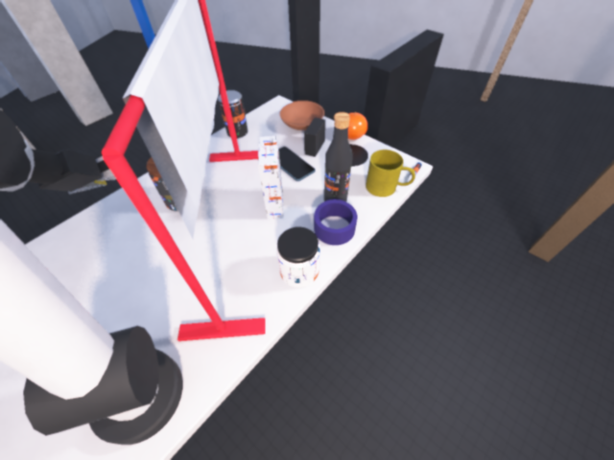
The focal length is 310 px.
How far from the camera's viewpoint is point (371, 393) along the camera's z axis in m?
1.27

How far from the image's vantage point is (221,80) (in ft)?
2.34

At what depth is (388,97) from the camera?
5.778 ft

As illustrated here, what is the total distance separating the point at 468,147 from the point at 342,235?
1.98 meters

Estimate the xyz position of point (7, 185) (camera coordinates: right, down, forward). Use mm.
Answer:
(-360, -54, 376)

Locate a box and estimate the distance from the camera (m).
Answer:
[271, 176], 0.649 m

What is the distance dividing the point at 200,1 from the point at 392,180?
1.765ft

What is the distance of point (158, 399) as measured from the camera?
0.49m

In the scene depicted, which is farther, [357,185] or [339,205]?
[357,185]

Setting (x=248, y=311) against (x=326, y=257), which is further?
(x=326, y=257)

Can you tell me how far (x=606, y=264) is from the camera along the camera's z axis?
162.5 centimetres

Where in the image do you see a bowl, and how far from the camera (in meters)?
[300,114], 1.014 meters

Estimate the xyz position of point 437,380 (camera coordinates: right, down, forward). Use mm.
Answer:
(542, 625, 1297)

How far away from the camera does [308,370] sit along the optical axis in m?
1.33

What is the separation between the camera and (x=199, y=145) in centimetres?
47.6

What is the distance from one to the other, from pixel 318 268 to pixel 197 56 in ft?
1.40

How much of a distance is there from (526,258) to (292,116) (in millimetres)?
1461

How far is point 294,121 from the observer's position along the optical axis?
3.275 ft

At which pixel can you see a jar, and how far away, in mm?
(298,256), 566 mm

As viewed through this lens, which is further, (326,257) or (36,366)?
(326,257)
